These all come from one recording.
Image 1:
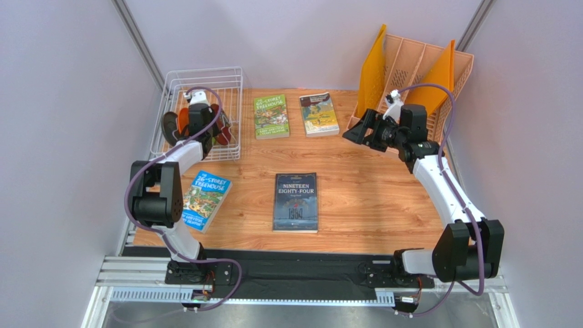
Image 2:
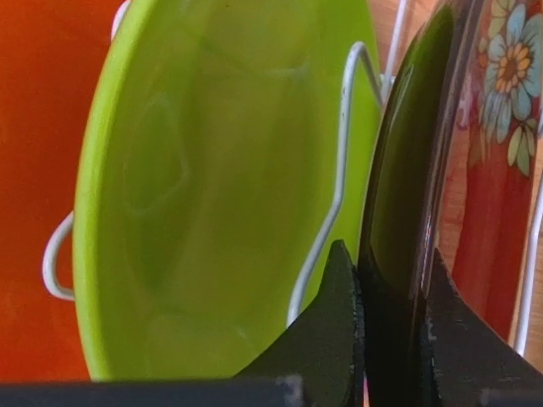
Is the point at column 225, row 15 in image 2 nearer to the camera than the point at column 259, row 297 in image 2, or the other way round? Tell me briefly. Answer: The point at column 225, row 15 in image 2 is in front.
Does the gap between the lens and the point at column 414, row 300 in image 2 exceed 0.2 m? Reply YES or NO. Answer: NO
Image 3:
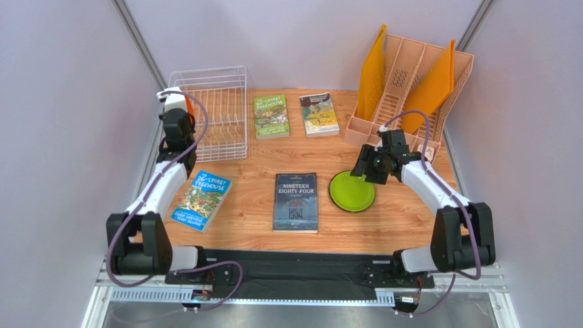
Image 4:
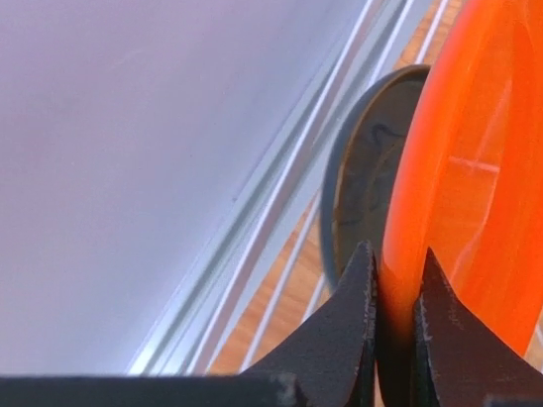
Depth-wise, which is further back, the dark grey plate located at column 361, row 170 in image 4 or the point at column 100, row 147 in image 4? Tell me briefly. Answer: I think the point at column 100, row 147 in image 4.
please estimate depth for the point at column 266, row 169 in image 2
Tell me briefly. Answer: Close to 0.163 m.
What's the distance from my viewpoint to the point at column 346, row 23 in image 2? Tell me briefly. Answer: 0.178 m from the camera.
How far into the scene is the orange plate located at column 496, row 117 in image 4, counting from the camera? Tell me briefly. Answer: Around 0.180 m.
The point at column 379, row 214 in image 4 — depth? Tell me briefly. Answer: It's about 0.296 m away.
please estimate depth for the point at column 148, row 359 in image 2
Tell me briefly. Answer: It's about 0.128 m away.
